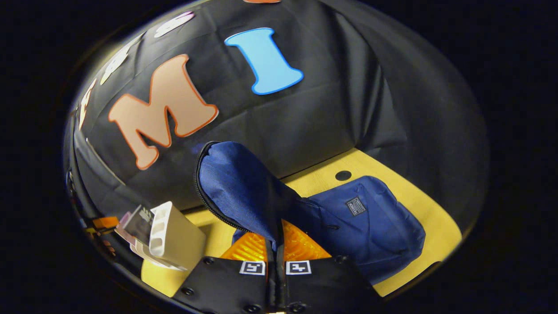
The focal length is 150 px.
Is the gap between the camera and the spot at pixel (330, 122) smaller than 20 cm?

no

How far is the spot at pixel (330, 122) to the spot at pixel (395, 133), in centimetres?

29.7 cm

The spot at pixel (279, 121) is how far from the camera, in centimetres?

39.7 cm

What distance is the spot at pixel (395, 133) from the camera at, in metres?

0.418 m

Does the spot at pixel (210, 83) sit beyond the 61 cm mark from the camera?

no

